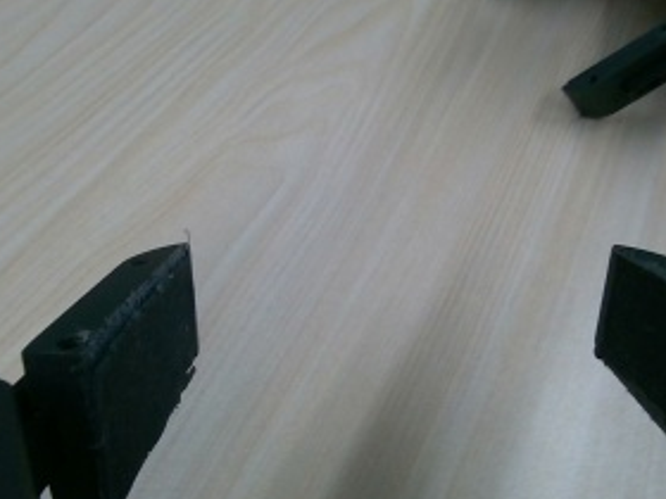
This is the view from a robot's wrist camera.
<question>What is the depth value of pixel (284, 276)? Report lengths in m.</question>
<answer>~0.171 meters</answer>
<question>Estimate the camera's range to pixel (205, 226). Report lengths in m.</question>
<answer>~0.181 meters</answer>
<question>Give the depth of pixel (327, 174) relative to the camera. Report lengths in m.</question>
<answer>~0.193 meters</answer>
